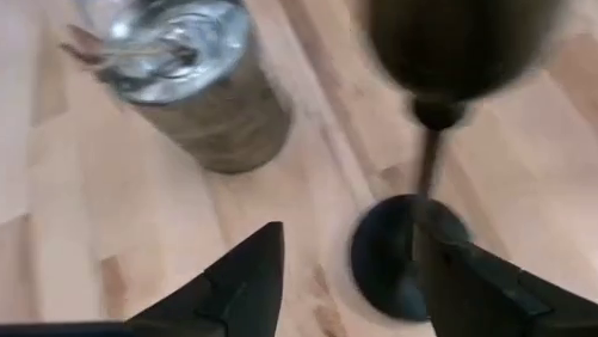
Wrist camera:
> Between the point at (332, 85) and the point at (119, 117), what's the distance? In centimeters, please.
Approx. 16.2 cm
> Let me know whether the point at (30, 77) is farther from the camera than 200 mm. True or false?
True
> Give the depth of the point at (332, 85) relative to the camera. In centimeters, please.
Approx. 26.5 cm
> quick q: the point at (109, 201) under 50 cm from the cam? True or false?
True
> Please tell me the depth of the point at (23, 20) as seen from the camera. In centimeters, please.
Approx. 36.4 cm
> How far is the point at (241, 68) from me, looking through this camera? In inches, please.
Approx. 7.2 in
